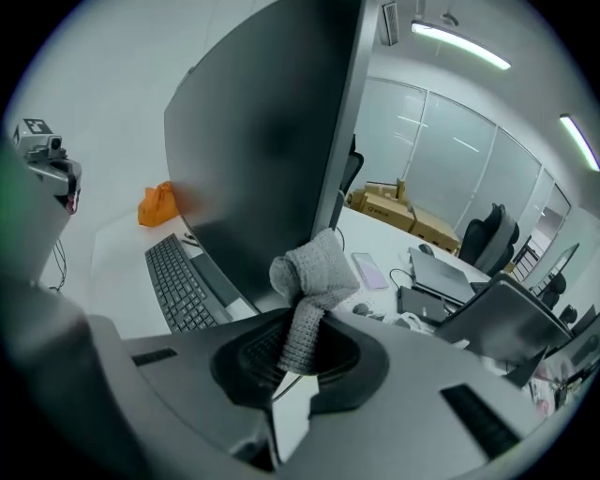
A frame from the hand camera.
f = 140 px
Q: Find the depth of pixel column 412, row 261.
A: 50.8 centimeters.
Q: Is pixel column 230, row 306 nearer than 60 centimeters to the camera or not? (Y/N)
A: Y.
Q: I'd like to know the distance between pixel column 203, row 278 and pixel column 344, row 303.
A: 38.3 centimeters.
